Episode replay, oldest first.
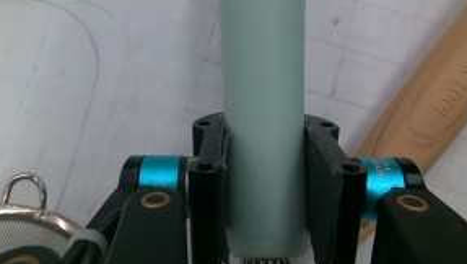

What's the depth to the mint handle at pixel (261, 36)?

approx. 8.6 cm

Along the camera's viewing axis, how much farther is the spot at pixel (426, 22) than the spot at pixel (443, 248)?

approx. 7.3 cm

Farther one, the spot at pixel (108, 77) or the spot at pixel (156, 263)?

the spot at pixel (108, 77)

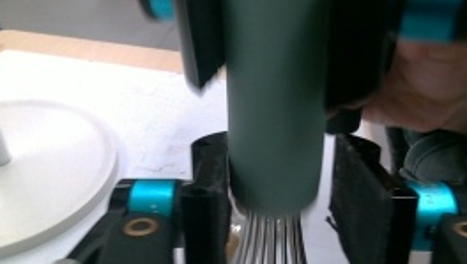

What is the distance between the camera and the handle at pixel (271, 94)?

approx. 8.3 cm

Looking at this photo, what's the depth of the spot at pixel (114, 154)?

approx. 37.1 cm

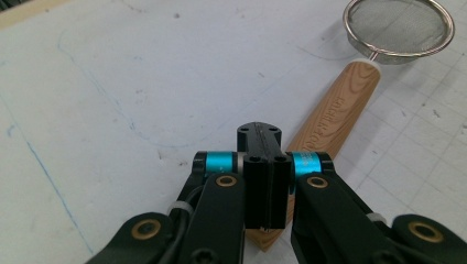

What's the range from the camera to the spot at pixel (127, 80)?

approx. 17.2 cm

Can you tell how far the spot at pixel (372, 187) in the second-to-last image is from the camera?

approx. 7.4 cm

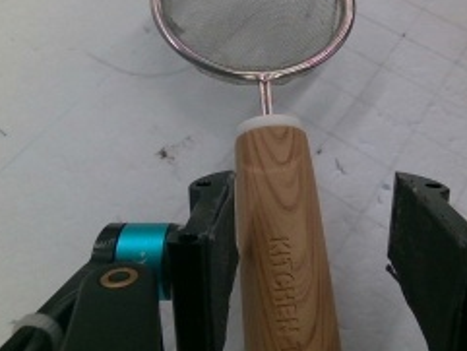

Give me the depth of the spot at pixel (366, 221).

approx. 12.9 cm

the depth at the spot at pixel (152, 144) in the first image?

approx. 12.3 cm

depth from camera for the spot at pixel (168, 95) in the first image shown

approx. 12.5 cm

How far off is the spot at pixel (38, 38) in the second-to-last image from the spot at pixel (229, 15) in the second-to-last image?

approx. 16.3 cm

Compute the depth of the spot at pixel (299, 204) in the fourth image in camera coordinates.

approx. 10.6 cm

